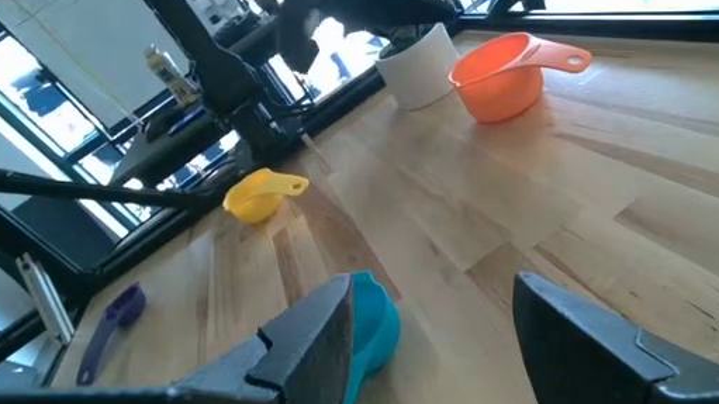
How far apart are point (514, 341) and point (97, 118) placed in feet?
12.003

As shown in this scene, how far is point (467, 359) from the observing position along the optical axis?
252 mm

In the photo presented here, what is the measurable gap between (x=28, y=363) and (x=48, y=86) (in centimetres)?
350.5

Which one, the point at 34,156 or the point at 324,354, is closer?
the point at 324,354

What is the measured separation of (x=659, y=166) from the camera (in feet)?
0.914

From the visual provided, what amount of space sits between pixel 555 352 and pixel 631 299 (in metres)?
0.178

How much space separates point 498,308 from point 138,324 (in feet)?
1.502

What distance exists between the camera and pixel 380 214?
0.434 meters

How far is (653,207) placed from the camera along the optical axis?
0.257 meters

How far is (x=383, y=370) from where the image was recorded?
28.2cm

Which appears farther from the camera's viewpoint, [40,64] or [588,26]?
[40,64]

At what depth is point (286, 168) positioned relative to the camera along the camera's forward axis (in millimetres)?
698

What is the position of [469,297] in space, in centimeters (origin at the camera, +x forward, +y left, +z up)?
(28.8, -7.1, -6.2)

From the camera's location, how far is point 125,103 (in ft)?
10.840

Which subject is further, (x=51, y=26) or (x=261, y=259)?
(x=51, y=26)

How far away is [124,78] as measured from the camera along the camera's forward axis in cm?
323.7

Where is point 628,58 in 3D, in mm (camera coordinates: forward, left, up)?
(397, -245, 131)

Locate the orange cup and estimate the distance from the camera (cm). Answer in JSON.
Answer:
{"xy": [500, 78], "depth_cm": 40.3}
